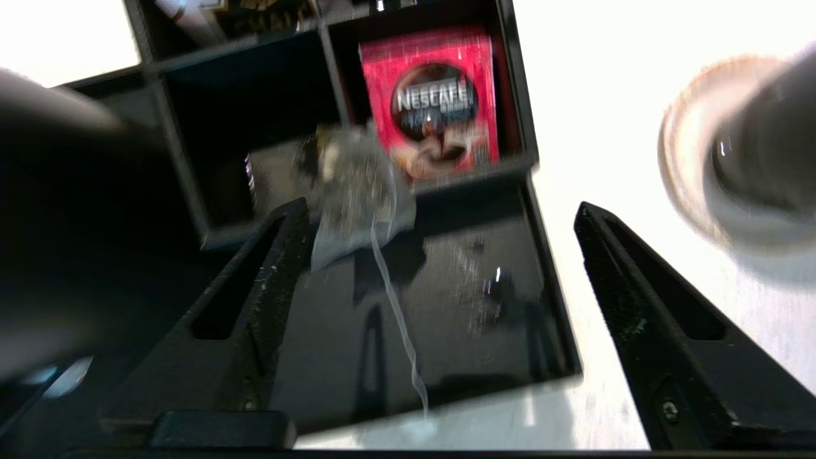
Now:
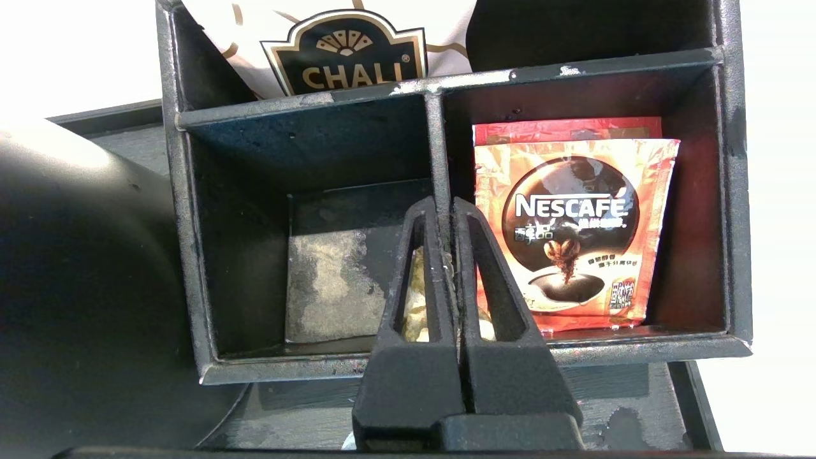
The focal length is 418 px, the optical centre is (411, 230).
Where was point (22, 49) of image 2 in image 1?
[22, 37]
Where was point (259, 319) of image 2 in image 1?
[243, 210]
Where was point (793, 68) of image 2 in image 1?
out of view
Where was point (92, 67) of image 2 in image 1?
[82, 45]
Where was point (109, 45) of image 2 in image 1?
[91, 25]
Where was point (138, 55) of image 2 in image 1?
[116, 30]
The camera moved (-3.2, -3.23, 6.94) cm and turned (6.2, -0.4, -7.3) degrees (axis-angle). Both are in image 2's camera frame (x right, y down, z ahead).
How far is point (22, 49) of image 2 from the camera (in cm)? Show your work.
Match in image 1: (22, 37)
Lens distortion: small
With the camera's turn undone = (22, 37) rotated by (-6.2, 0.4, 7.3) degrees = (69, 46)
Parallax in x = 69 - 22 = 47 px
Pixels from centre = 69 - 411 = -342 px
Depth = (focal length * move right - pixels from centre * move ahead) / parallax = (418 * (-3.2) - (-342) * 6.94) / 47 = (-1337.6 - (-2373.48)) / 47 = 1035.88 / 47 = 22.0 cm
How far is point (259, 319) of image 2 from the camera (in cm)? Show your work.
Match in image 1: (243, 210)
Lens distortion: small
With the camera's turn undone = (243, 210) rotated by (-6.2, 0.4, 7.3) degrees = (248, 234)
Parallax in y = 234 - 319 = -85 px
Pixels from centre = 234 - 230 = 4 px
Depth = (focal length * move down - pixels from centre * move ahead) / parallax = (418 * (-3.23) - 4 * 6.94) / (-85) = (-1350.14 - 27.76) / (-85) = -1377.9 / (-85) = 16.2 cm
